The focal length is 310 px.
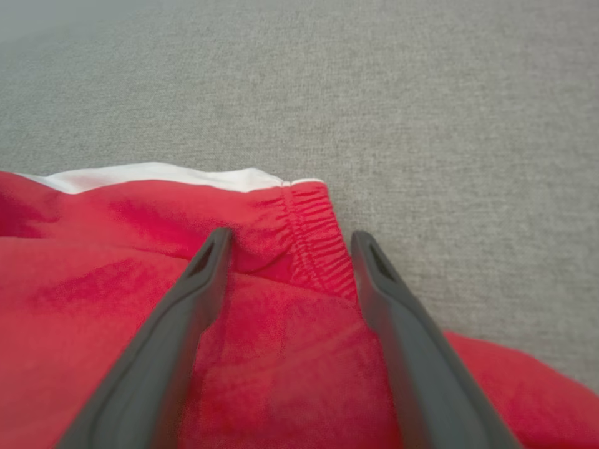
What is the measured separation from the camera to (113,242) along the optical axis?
12.7cm

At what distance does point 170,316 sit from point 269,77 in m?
0.135

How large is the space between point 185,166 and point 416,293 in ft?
0.380

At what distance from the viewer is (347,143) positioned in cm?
13.5

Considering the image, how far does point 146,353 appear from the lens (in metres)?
0.064

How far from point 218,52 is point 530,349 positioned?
20.5 cm

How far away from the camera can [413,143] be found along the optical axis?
0.129 m

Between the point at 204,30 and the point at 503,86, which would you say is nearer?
the point at 503,86

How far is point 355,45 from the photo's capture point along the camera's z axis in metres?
0.160

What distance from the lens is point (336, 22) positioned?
173 millimetres

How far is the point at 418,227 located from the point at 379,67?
0.283ft

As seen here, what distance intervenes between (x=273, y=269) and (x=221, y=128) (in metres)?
0.080

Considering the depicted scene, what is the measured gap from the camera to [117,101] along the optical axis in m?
0.179

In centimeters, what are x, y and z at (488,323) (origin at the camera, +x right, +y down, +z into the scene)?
(6.1, 3.2, 9.9)

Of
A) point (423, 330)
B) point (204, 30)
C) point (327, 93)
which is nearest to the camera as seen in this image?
point (423, 330)

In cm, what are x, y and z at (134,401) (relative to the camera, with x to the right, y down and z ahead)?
(-3.1, 3.3, 5.6)

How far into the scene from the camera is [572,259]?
0.334 feet

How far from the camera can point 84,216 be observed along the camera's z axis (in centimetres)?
13.2

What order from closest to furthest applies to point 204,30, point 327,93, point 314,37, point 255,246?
point 255,246 → point 327,93 → point 314,37 → point 204,30

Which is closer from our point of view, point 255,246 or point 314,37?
point 255,246

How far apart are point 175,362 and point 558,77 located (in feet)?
0.592

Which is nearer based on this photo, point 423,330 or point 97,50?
point 423,330

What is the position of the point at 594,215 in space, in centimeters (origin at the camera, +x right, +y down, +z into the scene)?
(10.4, -0.3, 10.6)
